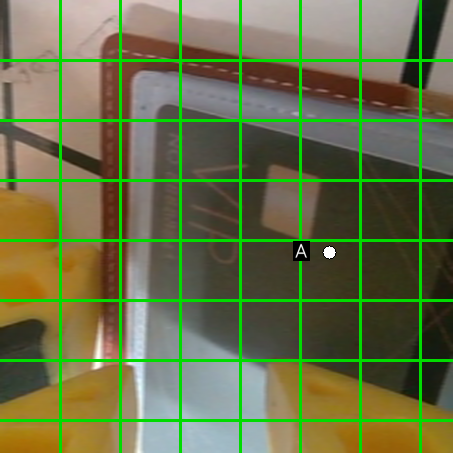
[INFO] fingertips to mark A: 3 centimetres.
